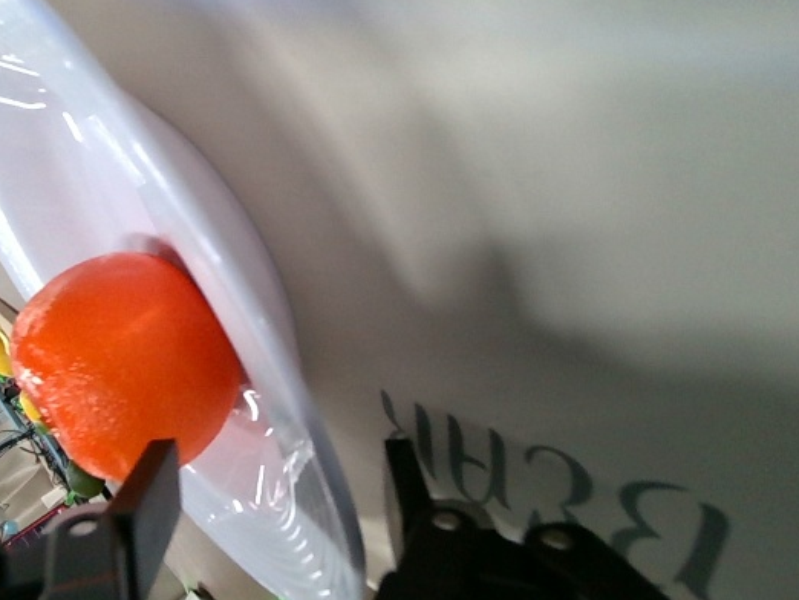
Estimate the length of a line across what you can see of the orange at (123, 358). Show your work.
Physical size ≈ 7.0 cm
Edges: (64, 273), (192, 458)
Size in pixels = √((192 - 64)² + (458 - 273)²) = 225 px
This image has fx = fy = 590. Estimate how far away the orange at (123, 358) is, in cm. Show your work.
Distance from the camera = focal length × physical size / size in pixels = 590 × 7.0 / 225 = 18.4 cm
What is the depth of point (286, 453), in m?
0.140
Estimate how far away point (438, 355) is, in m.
0.125
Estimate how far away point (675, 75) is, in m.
0.064
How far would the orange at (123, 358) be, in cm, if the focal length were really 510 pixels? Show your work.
Distance from the camera = focal length × physical size / size in pixels = 510 × 7.0 / 225 = 15.9 cm
